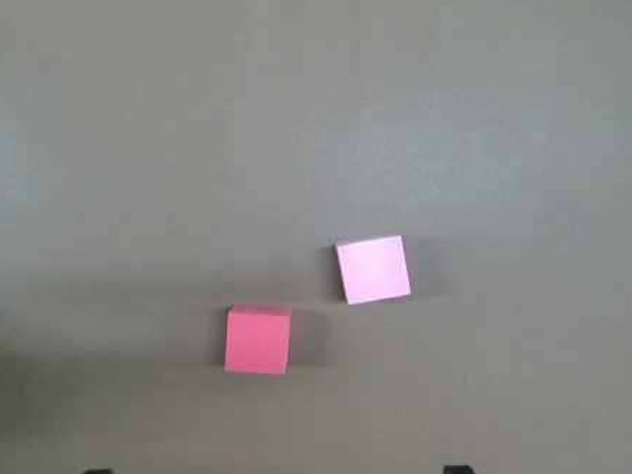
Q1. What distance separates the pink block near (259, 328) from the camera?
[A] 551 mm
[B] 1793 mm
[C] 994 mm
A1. [A]

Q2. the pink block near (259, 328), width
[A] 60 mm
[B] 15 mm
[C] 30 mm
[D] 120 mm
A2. [A]

